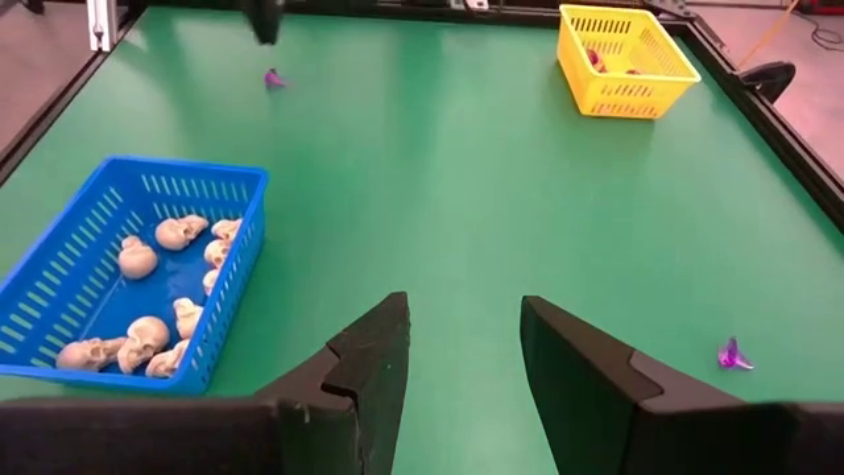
Q: to reach the blue tray at (79,251) do the jaws go right?
(a) Yes
(b) No
A: b
Q: How much reach is still needed along the approach axis to get level with the blue tray at (79,251)?
(a) 77 millimeters
(b) 148 millimeters
A: b
